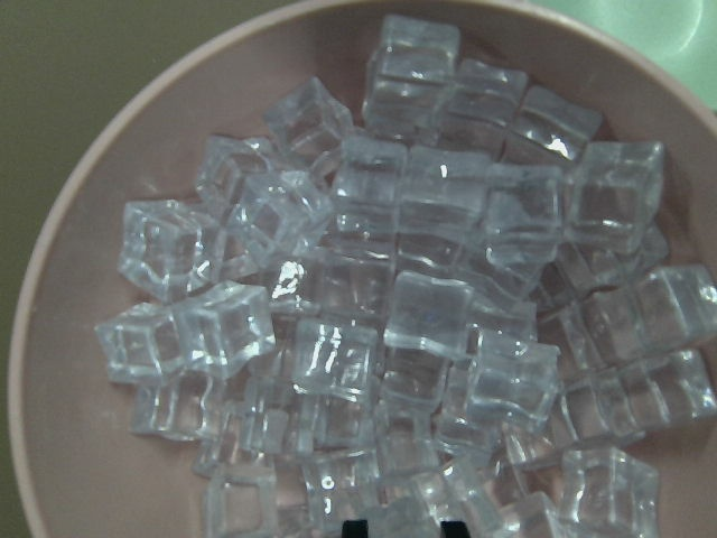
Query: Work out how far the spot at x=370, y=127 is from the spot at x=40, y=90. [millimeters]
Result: 178 mm
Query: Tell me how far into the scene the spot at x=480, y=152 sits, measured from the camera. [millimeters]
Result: 151 mm
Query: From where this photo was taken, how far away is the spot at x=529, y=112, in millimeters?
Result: 144 mm
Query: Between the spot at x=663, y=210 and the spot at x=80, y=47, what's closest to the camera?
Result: The spot at x=663, y=210
